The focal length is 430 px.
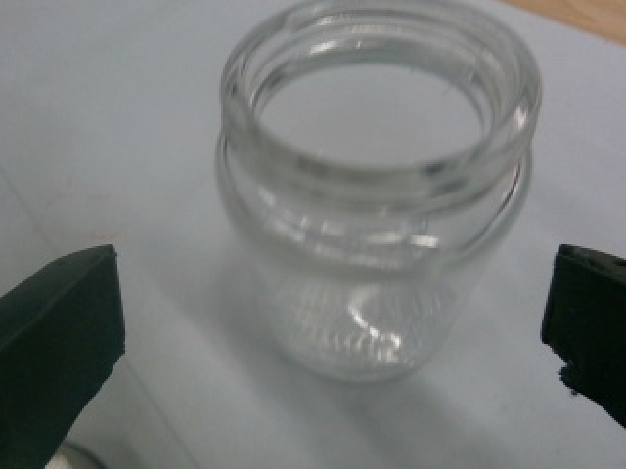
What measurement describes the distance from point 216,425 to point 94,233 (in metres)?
0.105

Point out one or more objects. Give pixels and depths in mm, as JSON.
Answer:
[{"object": "jar", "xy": [374, 184], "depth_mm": 199}]

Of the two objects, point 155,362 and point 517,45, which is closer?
point 155,362

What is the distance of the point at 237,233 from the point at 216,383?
2.58 inches

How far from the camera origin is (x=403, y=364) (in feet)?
0.495

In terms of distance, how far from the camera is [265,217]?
0.627 feet

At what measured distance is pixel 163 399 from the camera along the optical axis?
0.483 feet

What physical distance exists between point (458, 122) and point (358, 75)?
65 millimetres

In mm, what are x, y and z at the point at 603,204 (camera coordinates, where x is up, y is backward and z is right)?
(13, -187, 124)

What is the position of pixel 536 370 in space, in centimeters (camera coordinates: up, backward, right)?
(-4.7, -14.9, 7.7)

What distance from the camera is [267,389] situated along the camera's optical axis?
148mm

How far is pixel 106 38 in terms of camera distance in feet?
0.912

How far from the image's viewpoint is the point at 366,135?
0.719 feet

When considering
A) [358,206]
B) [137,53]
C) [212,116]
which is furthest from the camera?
[137,53]

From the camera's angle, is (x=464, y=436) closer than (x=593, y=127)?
Yes

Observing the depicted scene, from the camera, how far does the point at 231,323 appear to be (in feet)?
0.535

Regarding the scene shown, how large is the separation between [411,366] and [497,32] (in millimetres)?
206

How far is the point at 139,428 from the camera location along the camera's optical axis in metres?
0.142
